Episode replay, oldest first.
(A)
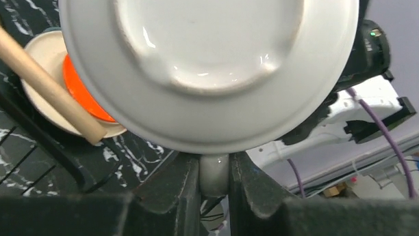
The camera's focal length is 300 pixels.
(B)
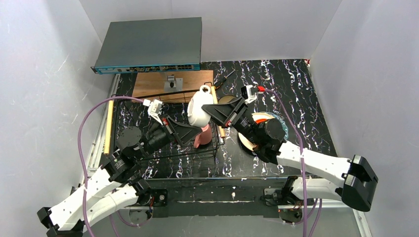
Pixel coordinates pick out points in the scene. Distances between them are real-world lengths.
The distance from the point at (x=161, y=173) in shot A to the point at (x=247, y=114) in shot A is 3.5 centimeters.
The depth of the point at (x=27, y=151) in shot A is 42.0 centimeters.
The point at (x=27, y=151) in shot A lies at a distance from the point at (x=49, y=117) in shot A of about 5.5 centimeters.
